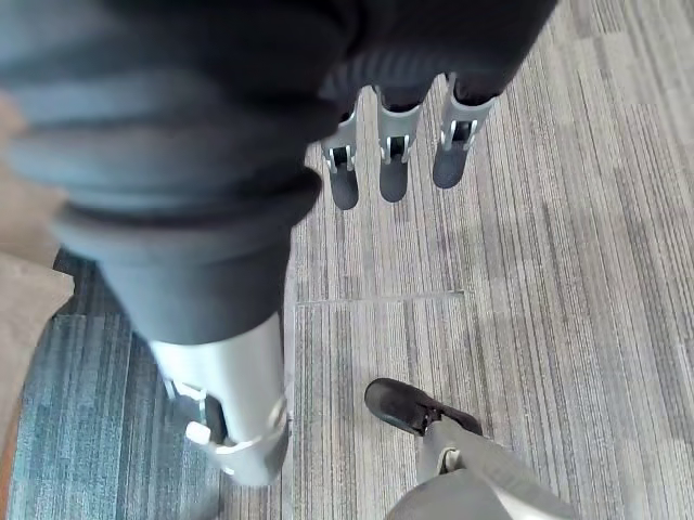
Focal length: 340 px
Camera-wise, the surface at 332,148 or the surface at 637,447, which is closer?
the surface at 332,148
Could you check if the surface at 598,330 is closer to the camera than 100cm?
yes
How far away does the surface at 541,40 sit from the point where this was shot?
about 64.7cm
Checking: how far is the surface at 611,465 from my camera right now?
about 51.1cm
What distance separates the surface at 549,257 from the camera?
about 58.1cm
Tell me how far into the scene the surface at 643,147 sits, measured from the camera.
about 58.1cm
